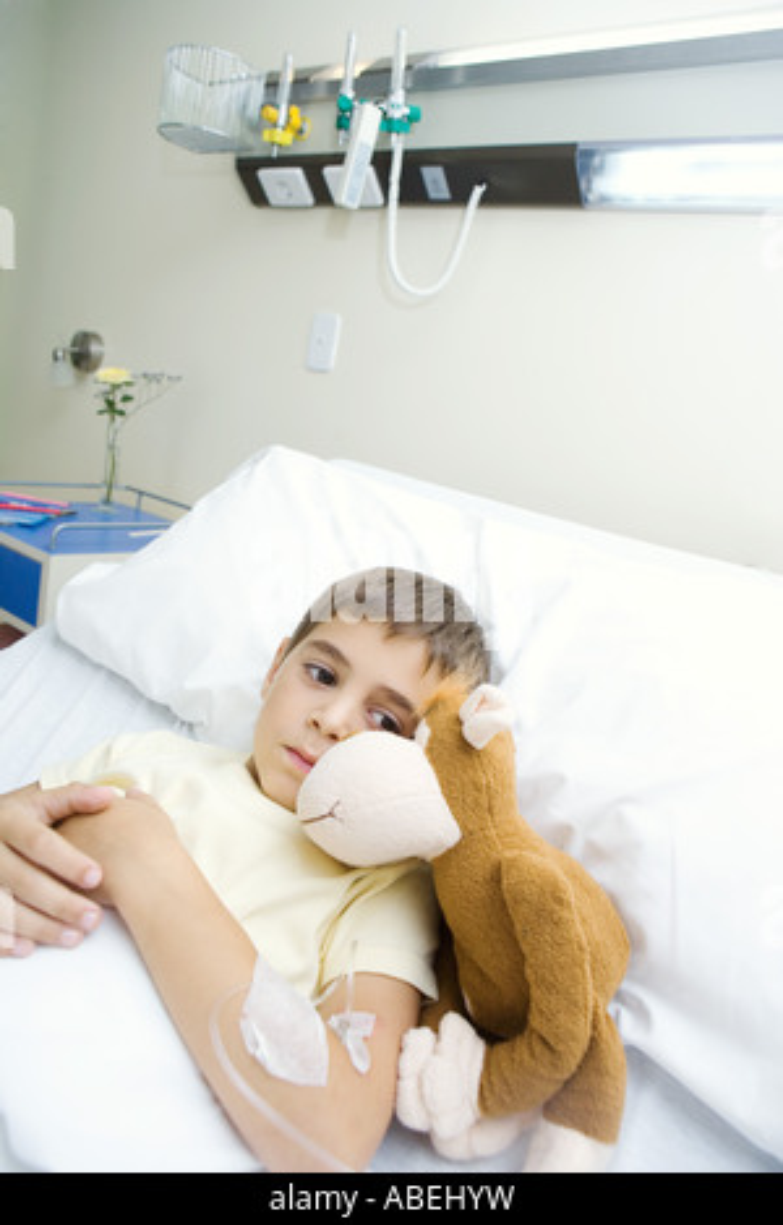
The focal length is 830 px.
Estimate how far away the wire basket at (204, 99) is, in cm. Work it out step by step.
Edges: (210, 47), (210, 153)
Physical span ≈ 19.2 cm
Span in pixels = 153 − 47 = 106 px
Distance = focal length × physical span ÷ span in pixels = 830 × 19.2 ÷ 106 = 150.3 cm
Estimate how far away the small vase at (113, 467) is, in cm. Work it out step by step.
Edges: (114, 417), (109, 505)
Physical span ≈ 17.9 cm
Span in pixels = √((114 − 109)² + (505 − 417)²) = 88 px
Distance = focal length × physical span ÷ span in pixels = 830 × 17.9 ÷ 88 = 168.8 cm
